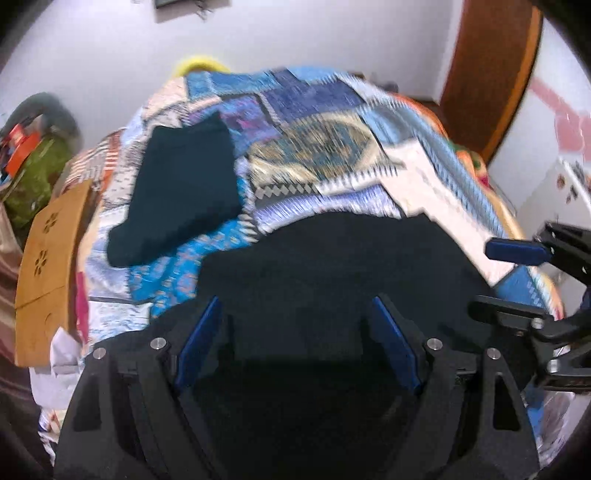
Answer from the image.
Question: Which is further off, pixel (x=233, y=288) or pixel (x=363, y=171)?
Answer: pixel (x=363, y=171)

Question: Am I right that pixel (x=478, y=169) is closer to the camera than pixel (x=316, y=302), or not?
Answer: nope

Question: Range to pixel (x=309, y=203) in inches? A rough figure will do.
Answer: 10 inches

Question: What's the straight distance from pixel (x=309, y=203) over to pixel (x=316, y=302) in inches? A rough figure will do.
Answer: 5 inches

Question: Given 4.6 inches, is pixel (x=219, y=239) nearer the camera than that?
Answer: nope

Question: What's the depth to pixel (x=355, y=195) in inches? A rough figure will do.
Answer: 11 inches

